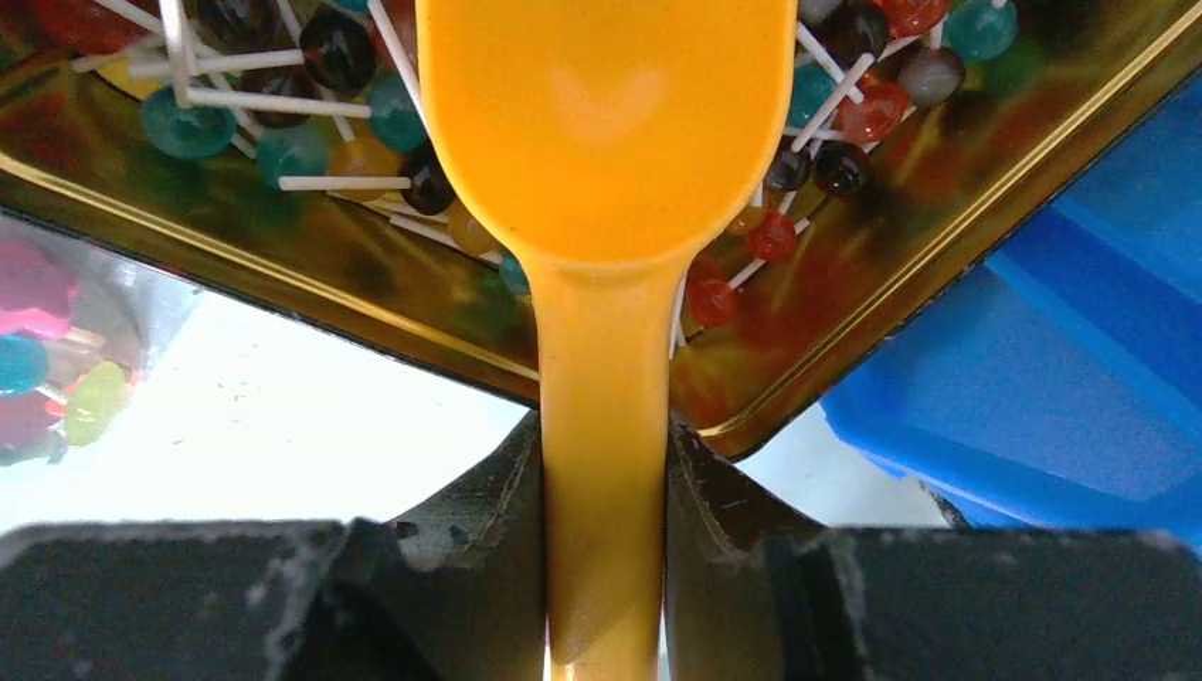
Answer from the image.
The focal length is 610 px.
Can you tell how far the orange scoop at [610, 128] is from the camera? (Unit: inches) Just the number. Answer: 3.7
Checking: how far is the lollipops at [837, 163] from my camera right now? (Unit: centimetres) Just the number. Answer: 14.9
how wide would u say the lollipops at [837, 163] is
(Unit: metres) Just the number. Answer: 0.013
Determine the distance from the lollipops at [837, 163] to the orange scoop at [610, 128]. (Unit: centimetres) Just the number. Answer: 7.9
